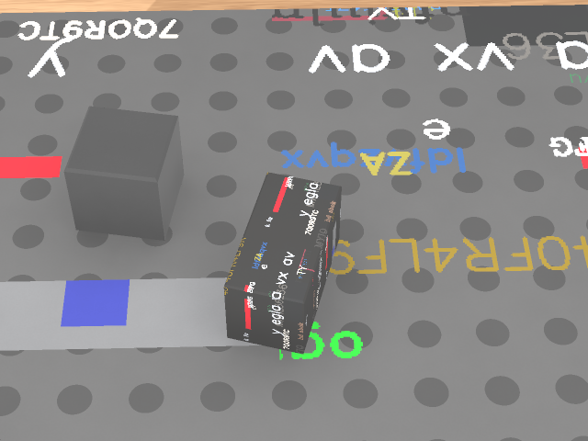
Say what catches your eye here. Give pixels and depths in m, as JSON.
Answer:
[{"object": "box", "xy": [283, 263], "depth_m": 0.513}]

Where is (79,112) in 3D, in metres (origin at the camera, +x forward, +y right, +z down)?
(0.629, -0.113, -0.057)

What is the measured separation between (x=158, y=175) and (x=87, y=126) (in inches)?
1.85

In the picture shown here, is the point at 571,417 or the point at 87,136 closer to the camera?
the point at 571,417

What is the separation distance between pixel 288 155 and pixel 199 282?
0.300ft

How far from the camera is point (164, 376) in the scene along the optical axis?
52.1cm

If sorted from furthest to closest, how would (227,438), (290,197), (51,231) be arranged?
1. (51,231)
2. (290,197)
3. (227,438)

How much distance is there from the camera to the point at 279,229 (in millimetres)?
526

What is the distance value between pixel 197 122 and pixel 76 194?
95 millimetres

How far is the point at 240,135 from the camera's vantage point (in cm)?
61.9

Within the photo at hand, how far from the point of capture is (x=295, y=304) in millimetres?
502

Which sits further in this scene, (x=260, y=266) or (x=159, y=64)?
(x=159, y=64)

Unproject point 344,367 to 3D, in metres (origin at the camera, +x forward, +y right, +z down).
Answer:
(0.525, 0.022, 0.065)

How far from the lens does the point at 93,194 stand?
1.812 feet

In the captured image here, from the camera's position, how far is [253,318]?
51.8cm

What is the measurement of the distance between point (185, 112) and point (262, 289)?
0.521ft

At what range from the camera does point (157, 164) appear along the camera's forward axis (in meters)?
0.544

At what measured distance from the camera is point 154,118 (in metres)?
0.564
